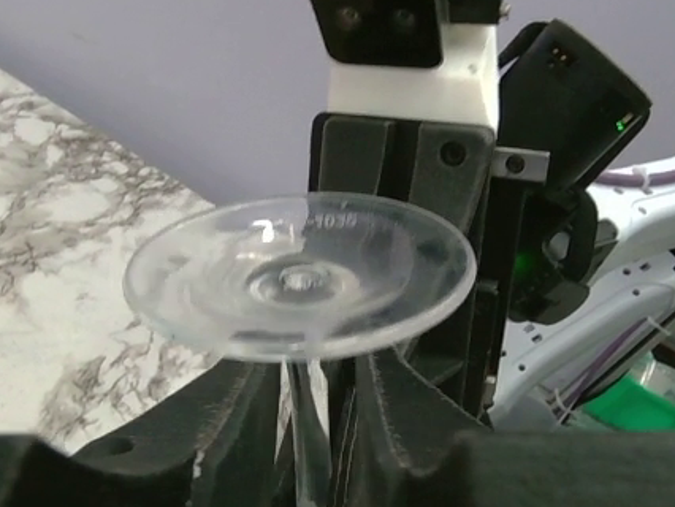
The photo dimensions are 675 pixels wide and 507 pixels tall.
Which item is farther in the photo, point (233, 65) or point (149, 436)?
point (233, 65)

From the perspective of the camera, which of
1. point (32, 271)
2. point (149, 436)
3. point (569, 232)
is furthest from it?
point (32, 271)

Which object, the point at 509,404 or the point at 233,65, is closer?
the point at 509,404

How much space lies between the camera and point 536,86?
9.96 inches

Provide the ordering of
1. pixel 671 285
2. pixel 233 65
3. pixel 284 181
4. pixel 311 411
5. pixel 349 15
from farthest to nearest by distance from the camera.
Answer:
pixel 284 181, pixel 233 65, pixel 671 285, pixel 349 15, pixel 311 411

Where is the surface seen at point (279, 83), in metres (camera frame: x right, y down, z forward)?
(-0.067, -0.197, 0.718)

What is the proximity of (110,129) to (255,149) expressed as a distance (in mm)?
191

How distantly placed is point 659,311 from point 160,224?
19.86 inches

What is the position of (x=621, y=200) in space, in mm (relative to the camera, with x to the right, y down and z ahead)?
(170, -32, 368)

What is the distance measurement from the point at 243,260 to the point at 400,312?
0.122ft

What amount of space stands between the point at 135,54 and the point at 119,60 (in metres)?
0.023

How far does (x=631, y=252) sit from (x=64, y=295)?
1.497 ft

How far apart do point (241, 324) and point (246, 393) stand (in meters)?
0.014

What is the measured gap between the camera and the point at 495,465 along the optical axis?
0.129 ft

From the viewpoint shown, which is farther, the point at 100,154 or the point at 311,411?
the point at 100,154

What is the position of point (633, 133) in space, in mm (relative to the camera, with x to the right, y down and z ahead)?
(130, -53, 269)

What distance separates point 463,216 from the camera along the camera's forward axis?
0.180m

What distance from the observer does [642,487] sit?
3.2 cm

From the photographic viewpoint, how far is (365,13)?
190 millimetres

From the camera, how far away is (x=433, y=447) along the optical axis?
0.074m

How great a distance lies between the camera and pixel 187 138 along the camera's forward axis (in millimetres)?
771

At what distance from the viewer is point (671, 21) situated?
0.623 metres

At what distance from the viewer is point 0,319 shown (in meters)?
0.497
